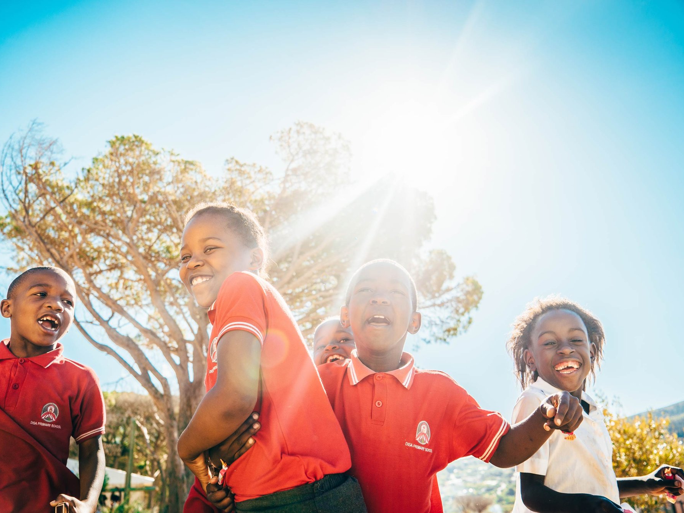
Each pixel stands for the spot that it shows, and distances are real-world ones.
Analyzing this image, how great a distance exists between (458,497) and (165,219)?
39.1 feet

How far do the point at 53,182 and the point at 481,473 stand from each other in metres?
15.5

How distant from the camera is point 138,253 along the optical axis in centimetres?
1142

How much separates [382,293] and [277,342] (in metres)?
0.71

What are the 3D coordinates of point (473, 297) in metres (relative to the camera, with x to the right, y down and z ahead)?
(3.48, 1.08, 13.18)

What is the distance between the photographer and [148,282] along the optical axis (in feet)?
37.0

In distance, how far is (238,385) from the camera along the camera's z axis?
4.55 feet

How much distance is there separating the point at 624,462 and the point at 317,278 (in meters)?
8.27

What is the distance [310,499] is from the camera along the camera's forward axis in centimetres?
145

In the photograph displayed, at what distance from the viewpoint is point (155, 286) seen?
11.6 metres

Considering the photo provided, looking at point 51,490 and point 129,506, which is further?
point 129,506

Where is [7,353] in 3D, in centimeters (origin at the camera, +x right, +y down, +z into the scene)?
(-167, 49, 243)

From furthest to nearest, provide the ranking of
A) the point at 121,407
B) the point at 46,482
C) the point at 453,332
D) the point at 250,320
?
the point at 121,407, the point at 453,332, the point at 46,482, the point at 250,320

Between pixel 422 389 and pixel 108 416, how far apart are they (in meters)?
23.2

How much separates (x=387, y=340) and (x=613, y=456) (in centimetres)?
1283

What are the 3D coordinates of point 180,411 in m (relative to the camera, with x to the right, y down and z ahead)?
(-3.59, 3.45, 10.91)

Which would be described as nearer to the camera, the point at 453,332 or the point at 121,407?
the point at 453,332

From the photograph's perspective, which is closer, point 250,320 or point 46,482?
point 250,320

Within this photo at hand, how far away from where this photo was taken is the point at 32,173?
1107 centimetres

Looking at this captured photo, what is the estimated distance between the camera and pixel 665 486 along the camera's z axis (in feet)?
8.08

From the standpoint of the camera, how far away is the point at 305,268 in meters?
12.4

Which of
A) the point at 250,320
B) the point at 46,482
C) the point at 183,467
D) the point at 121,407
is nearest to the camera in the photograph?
the point at 250,320

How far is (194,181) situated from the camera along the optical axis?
11.7 m
